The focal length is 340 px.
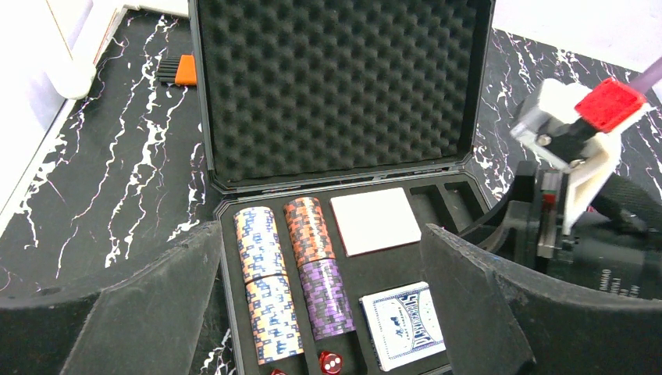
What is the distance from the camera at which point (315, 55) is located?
35.9 cm

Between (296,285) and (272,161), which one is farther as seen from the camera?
(272,161)

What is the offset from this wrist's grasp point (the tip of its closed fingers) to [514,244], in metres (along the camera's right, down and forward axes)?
(0.115, 0.014, 0.051)

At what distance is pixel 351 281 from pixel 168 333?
0.812 ft

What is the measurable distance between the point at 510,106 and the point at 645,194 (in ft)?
1.61

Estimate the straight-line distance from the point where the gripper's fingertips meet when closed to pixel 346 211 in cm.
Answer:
21.4

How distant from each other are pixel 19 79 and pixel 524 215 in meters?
0.47

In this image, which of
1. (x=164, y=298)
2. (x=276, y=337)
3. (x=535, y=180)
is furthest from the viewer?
(x=276, y=337)

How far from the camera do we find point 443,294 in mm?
122

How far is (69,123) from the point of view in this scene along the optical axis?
0.39 metres

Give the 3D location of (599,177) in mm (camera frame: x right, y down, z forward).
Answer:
(136, -6, 165)

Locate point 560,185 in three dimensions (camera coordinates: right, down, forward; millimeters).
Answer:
(136, -3, 192)

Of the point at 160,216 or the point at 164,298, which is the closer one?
the point at 164,298

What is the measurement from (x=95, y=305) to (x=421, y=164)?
40.6 centimetres

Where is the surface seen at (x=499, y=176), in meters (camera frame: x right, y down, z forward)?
(0.273, -0.022, 0.527)

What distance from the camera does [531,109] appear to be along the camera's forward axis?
175 millimetres

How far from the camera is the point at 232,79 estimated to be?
335 mm

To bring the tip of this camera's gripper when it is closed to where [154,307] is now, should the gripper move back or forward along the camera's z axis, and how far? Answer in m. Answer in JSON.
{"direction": "back", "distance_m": 0.057}

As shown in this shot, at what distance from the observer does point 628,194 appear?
7.28 inches

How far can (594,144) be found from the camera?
0.16m

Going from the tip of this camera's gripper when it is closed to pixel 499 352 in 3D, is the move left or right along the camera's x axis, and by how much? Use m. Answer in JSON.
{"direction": "right", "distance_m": 0.046}

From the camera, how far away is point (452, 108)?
0.44 meters

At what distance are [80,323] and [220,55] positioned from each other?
307mm

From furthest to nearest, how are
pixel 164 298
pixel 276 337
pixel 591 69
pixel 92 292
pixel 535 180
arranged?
pixel 591 69, pixel 276 337, pixel 535 180, pixel 164 298, pixel 92 292

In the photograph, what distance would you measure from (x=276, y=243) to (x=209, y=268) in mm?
186

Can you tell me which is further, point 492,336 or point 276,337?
point 276,337

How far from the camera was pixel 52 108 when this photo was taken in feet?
1.27
